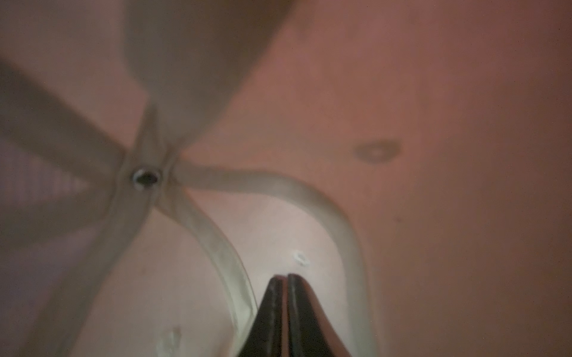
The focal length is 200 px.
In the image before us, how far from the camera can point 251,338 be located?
2.63 inches

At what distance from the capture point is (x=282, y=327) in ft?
0.220

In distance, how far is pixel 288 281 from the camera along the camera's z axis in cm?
9.3

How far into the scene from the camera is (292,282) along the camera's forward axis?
87 mm
